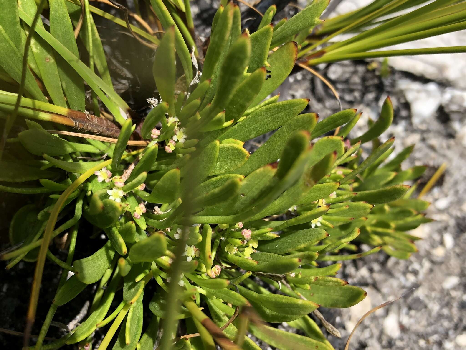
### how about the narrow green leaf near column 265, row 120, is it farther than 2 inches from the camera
Yep.

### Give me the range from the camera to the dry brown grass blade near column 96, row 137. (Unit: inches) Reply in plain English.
From the viewpoint of this photo, the dry brown grass blade near column 96, row 137 is 4.7 inches away.

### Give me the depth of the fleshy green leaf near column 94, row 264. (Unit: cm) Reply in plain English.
The estimated depth of the fleshy green leaf near column 94, row 264 from the camera is 10.9 centimeters.

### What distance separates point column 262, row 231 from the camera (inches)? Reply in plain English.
From the lens, point column 262, row 231 is about 4.8 inches away.

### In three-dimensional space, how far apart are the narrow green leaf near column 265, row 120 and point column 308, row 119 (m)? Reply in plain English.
The estimated distance from point column 308, row 119 to the narrow green leaf near column 265, row 120 is 0.013 meters.

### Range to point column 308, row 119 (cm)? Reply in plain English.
The range from the camera to point column 308, row 119 is 11.0 centimeters.

